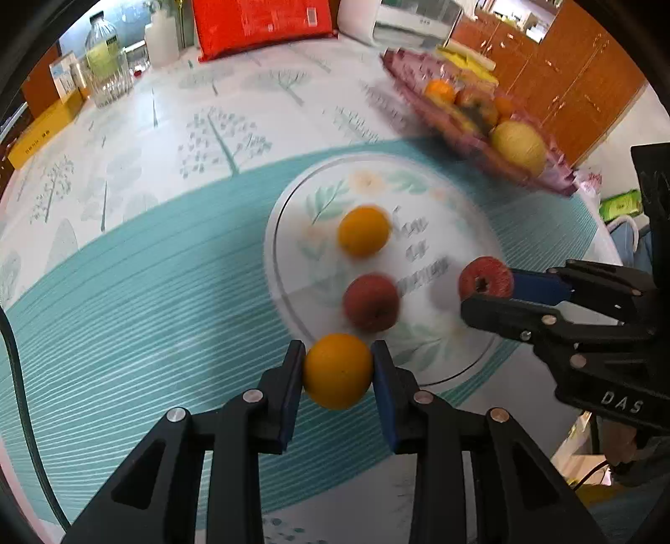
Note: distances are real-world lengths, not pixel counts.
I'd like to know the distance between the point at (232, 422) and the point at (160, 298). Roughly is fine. About 5 inches apart.
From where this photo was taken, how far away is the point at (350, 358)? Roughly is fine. I'd estimate 4 inches.
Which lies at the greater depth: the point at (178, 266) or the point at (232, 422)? My answer is the point at (178, 266).
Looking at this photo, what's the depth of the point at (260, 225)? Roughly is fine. The depth is 7 inches.
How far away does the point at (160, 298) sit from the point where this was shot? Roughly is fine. I'd estimate 6 inches.
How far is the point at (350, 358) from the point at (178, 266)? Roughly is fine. 5 inches or so.
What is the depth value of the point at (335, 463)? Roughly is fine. Approximately 5 inches.
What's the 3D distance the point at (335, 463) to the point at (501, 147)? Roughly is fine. That's roughly 12 inches.
